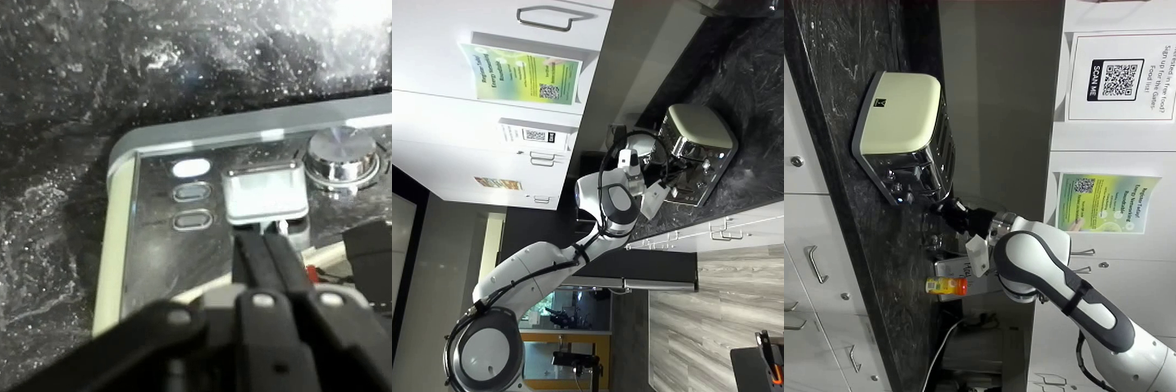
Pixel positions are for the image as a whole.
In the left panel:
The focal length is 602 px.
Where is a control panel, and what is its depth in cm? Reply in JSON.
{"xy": [153, 266], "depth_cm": 23.5}
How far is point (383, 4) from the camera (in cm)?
26.3
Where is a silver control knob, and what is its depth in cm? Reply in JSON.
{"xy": [341, 156], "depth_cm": 24.6}
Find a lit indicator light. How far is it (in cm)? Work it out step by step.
Position in the image: (192, 168)
Edge pixels: (171, 170), (210, 166)
Apparent size = sqrt((210 - 171)^2 + (170 - 166)^2) = 39 px
True size ≈ 1.7 cm
Depth = focal length * true size / apparent size = 602 * 1.7 / 39 = 26.2 cm
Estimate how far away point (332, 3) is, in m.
0.263
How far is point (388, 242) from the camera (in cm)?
23.4
